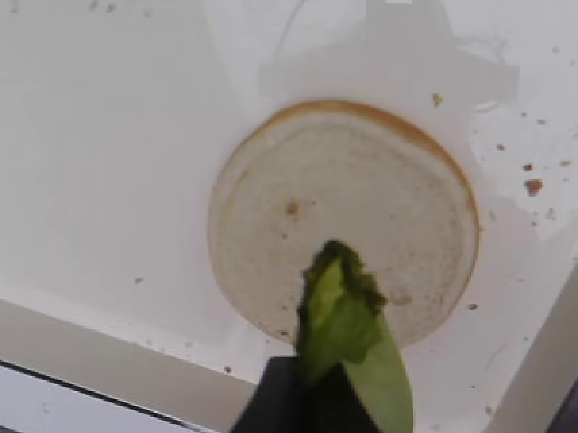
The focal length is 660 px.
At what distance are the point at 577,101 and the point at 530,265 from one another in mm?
58

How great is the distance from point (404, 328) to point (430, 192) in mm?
51

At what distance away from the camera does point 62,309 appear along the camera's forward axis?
26.6cm

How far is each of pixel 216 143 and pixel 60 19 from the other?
0.065 metres

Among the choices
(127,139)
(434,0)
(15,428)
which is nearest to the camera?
(434,0)

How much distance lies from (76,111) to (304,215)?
0.288 feet

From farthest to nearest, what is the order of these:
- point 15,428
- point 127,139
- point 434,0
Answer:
point 15,428
point 127,139
point 434,0

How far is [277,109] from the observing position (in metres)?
0.223

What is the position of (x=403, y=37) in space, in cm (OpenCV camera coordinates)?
(3.6, -5.7, 20.9)

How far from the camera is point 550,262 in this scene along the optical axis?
0.229 meters

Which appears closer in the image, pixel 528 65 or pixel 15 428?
pixel 528 65

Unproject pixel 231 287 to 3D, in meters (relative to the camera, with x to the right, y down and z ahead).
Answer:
(-0.021, 0.026, 0.237)

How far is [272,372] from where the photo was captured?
0.358 feet

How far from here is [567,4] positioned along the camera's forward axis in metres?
0.199

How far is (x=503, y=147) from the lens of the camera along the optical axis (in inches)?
8.54

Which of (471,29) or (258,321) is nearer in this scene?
(471,29)

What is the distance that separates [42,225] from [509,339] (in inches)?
7.08

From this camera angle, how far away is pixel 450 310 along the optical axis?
22.6 centimetres

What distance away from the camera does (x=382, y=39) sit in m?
0.211

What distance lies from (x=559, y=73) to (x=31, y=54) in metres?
0.174

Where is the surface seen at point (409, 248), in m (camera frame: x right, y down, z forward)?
(0.041, 0.011, 0.221)

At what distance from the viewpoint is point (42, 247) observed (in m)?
0.256

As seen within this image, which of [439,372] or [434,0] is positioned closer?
[434,0]
